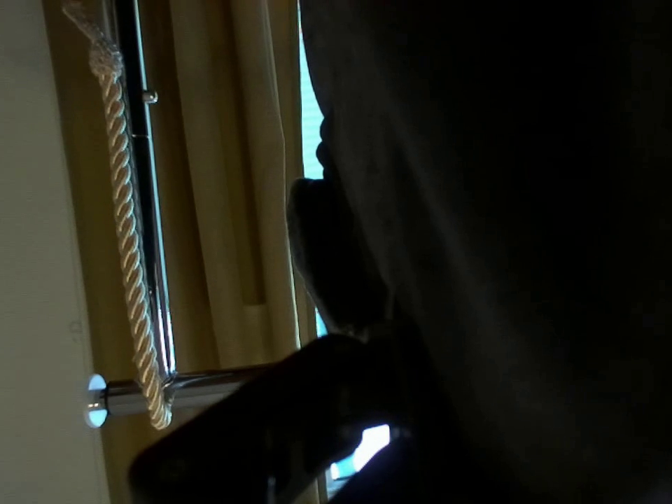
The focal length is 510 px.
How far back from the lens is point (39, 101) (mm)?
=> The camera is 1158 mm from point (39, 101).
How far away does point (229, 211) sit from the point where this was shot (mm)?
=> Roughly 1071 mm.
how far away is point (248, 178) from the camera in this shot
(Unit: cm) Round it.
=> It's roughly 108 cm from the lens.
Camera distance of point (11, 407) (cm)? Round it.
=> That's 118 cm.
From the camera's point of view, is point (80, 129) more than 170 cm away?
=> no
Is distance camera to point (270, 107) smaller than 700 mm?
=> no
